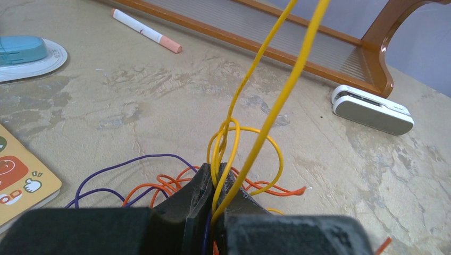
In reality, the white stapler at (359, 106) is 4.3 centimeters wide.
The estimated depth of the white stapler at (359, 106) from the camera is 28.9 centimeters.
